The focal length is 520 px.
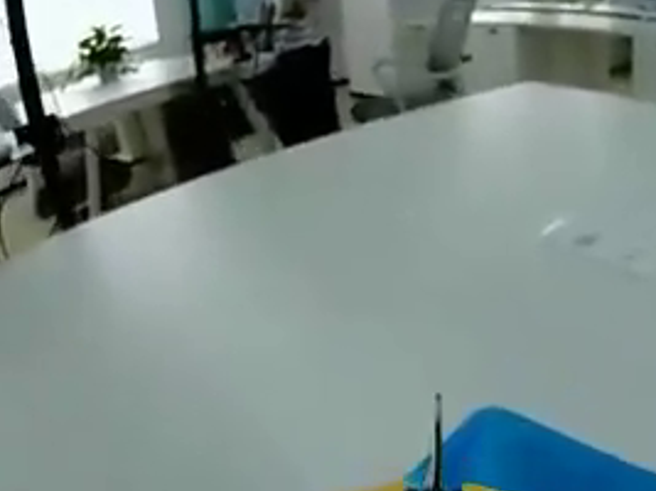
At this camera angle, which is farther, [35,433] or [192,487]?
[35,433]

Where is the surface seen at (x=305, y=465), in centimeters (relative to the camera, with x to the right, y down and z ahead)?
(-1.5, 11.2, 25.0)

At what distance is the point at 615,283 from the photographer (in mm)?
337

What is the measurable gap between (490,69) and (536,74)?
0.974 ft

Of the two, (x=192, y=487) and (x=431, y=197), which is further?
(x=431, y=197)

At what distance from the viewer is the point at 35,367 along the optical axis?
35.7cm

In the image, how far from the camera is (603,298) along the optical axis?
12.78 inches

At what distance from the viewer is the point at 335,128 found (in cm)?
229.4

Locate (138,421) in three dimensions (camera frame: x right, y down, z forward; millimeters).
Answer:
(-120, 106, 294)

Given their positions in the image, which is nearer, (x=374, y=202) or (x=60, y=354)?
(x=60, y=354)

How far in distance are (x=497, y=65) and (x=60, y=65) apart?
3.132 metres

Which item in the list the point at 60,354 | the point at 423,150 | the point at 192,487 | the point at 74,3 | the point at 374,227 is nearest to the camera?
the point at 192,487

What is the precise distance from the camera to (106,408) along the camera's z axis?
12.08 inches

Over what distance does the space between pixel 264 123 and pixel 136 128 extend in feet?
3.570

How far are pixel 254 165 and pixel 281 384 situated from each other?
17.83 inches

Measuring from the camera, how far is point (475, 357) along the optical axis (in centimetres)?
29.9

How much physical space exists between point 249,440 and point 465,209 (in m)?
0.310

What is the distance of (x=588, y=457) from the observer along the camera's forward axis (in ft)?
0.534

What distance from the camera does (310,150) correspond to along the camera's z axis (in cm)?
73.0

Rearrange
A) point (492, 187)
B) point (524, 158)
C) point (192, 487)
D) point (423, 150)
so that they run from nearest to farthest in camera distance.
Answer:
point (192, 487) → point (492, 187) → point (524, 158) → point (423, 150)

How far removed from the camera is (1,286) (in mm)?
497

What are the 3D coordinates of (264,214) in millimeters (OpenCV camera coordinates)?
(-68, -32, 545)

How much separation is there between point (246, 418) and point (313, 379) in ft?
0.158
